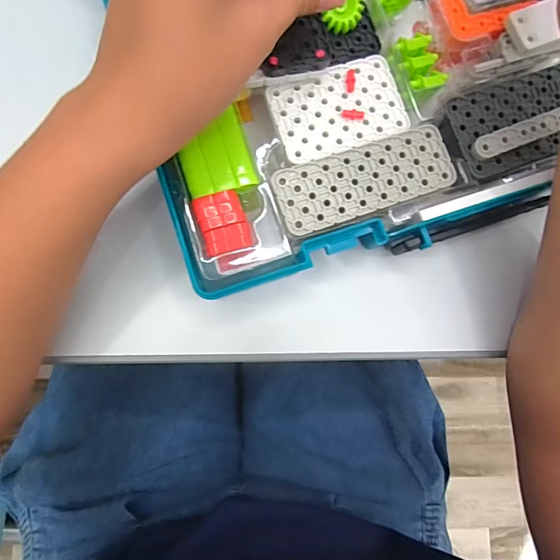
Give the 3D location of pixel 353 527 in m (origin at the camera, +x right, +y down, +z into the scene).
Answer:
(0.057, 0.192, 0.316)

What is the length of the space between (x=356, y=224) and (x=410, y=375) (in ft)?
0.825

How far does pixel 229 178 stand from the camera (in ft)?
0.729

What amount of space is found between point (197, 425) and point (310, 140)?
0.278 m

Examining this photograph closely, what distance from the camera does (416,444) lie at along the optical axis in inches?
14.80

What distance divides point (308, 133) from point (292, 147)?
13 mm

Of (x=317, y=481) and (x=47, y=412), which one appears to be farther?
(x=47, y=412)

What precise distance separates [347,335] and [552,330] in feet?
0.377

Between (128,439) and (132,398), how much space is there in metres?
0.034

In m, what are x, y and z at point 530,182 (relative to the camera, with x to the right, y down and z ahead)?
(0.143, -0.055, 0.233)

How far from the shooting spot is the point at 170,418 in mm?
365

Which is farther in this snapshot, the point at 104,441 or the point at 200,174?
the point at 104,441

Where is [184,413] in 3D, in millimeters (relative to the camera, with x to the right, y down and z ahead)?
(-87, 122, 374)

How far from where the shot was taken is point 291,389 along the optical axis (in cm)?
38.9

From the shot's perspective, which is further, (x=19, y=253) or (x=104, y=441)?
(x=104, y=441)

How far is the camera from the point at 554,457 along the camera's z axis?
0.230 metres

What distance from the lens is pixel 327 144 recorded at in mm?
235

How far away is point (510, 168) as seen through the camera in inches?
9.34

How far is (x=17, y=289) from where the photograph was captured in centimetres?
17.9

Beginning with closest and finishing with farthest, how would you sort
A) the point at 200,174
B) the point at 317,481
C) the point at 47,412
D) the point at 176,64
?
the point at 176,64, the point at 200,174, the point at 317,481, the point at 47,412

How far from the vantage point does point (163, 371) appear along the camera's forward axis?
37.2 centimetres

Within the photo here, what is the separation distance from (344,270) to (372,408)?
0.173 metres

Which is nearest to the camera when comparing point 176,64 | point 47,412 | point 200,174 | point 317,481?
point 176,64
